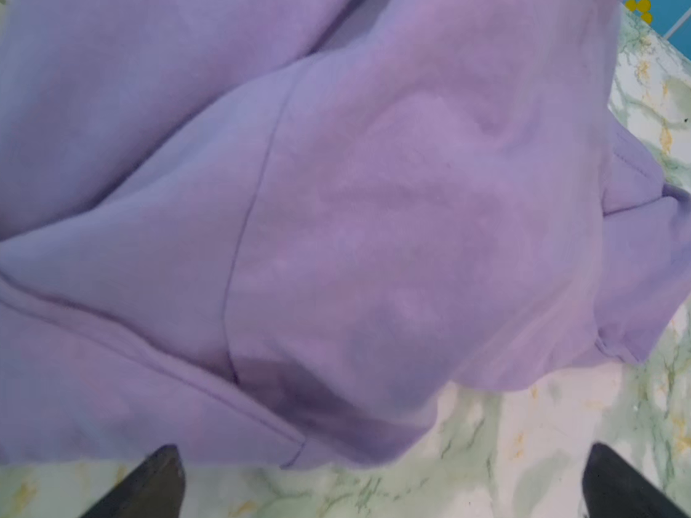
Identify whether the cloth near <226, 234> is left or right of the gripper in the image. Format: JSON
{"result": "left"}

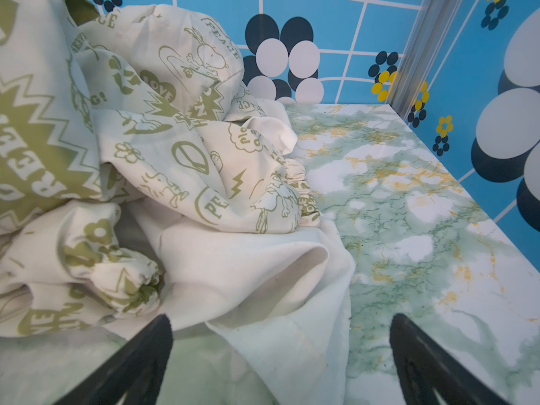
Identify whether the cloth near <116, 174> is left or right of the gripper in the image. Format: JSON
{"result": "left"}

